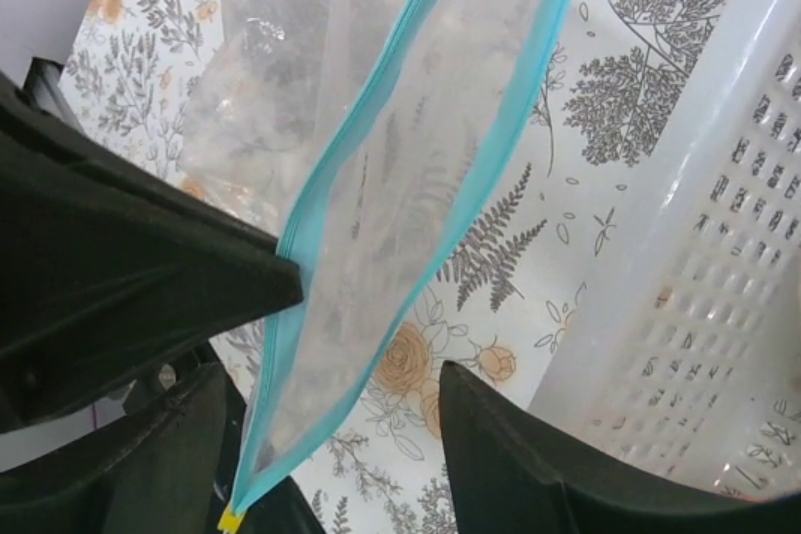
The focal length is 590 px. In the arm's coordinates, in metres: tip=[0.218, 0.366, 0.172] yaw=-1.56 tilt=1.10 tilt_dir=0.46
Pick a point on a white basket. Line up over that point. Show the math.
White basket: pixel (677, 374)
Where the gripper would land: (554, 360)
Error right in the image ≈ 0.060 m
Error up in the image ≈ -0.002 m
Image right, in the arm's axes = (cos(yaw), sin(yaw)) = (cos(-1.56), sin(-1.56)) = (0.011, -1.000)
Image up, in the arm's axes = (-sin(yaw), cos(yaw)) = (1.000, 0.011)
Move = error right × image right + error up × image up = 0.060 × (0.011, -1.000) + (-0.002) × (1.000, 0.011) = (-0.001, -0.060) m
Target = tip + move = (0.218, 0.366) + (-0.001, -0.060) = (0.217, 0.306) m
Distance to move = √((-0.001)² + (-0.060)²) = 0.060 m
Already lined up (within 0.02 m)? 0.060 ≥ 0.02, so no
